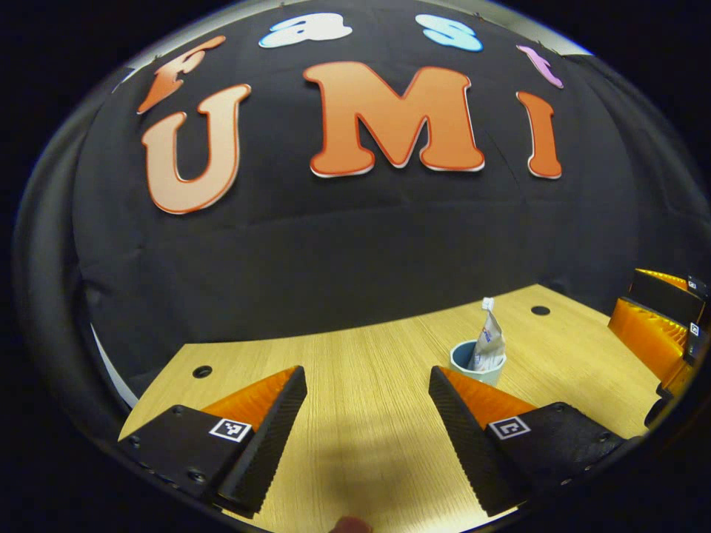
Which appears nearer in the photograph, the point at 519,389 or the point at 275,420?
the point at 275,420

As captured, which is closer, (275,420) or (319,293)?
(275,420)

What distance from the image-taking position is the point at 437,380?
127 millimetres

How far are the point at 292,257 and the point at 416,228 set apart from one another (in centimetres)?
23.7

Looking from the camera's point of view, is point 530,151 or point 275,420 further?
point 530,151

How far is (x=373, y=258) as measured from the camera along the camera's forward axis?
442 millimetres

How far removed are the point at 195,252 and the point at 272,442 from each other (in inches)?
16.97

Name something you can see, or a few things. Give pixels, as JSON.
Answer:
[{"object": "toothpaste", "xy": [489, 346]}, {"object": "cup", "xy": [481, 375]}, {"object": "desktop", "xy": [366, 370]}]

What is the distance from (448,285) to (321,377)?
344 mm

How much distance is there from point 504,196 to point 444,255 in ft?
0.693

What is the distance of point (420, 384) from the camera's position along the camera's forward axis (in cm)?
34.0

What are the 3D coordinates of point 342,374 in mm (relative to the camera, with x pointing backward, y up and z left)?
(-388, -221, 25)

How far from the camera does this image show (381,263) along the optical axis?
1.474 feet

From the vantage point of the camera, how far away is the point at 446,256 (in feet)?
1.516

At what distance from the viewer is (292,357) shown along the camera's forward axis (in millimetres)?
446

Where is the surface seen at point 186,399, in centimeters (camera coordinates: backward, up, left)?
(-30.5, -29.4, 34.2)

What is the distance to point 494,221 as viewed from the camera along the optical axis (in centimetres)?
44.4

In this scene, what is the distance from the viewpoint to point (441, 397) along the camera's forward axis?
111 millimetres
